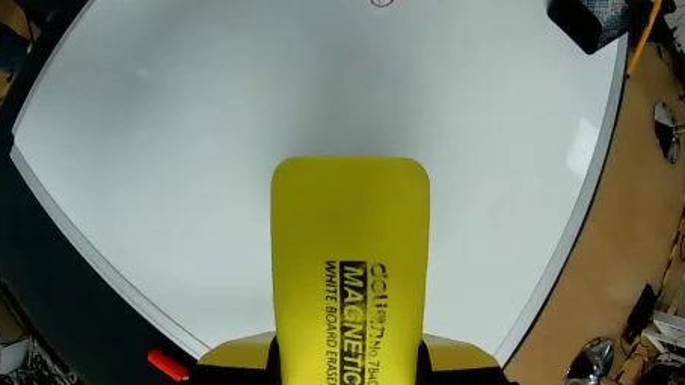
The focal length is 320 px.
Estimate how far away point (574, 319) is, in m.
0.25
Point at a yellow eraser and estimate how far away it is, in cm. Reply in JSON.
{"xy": [349, 301], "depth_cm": 8.8}
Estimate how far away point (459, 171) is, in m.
0.24
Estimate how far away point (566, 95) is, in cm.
25.1
